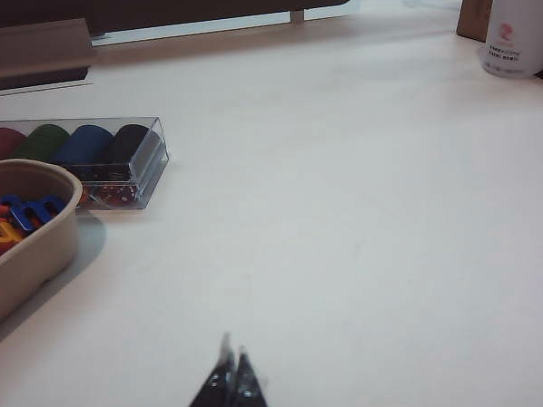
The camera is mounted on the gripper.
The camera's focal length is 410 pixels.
Prompt: 50 centimetres — is the beige tray at (x=28, y=247) closer than that to the camera?
Response: yes

Prompt: Can you measure the beige tray at (x=28, y=247) to the surface at (x=378, y=401)? No need to be exact. Don't use digits.
Response: twenty-one centimetres

Prompt: Is the surface at (x=421, y=277) or is the surface at (x=378, y=401) the farther one from the camera?
Response: the surface at (x=421, y=277)

Prompt: Depth to the surface at (x=298, y=231), please. No need to be exact. Don't use digits.
Response: thirty centimetres

Prompt: In terms of distance to the camera, which is greater: the surface at (x=93, y=272) or the surface at (x=272, y=372)?
Response: the surface at (x=93, y=272)

Prompt: Is the surface at (x=492, y=359) less than 10 centimetres out from the lens?
Response: no

